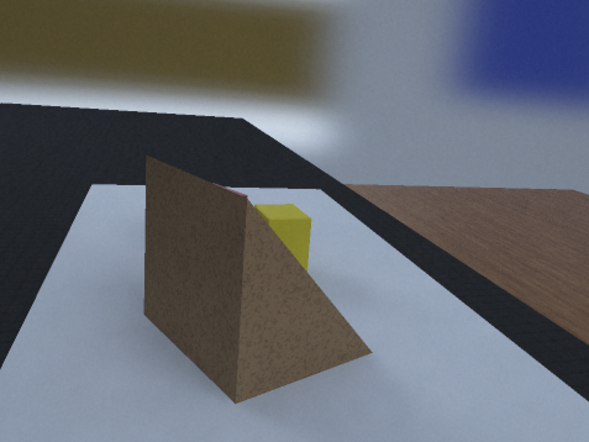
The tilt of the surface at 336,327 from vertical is 0 deg.
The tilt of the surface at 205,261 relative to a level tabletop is 90 deg.
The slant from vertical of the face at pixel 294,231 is 0 deg.
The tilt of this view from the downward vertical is 74 deg.
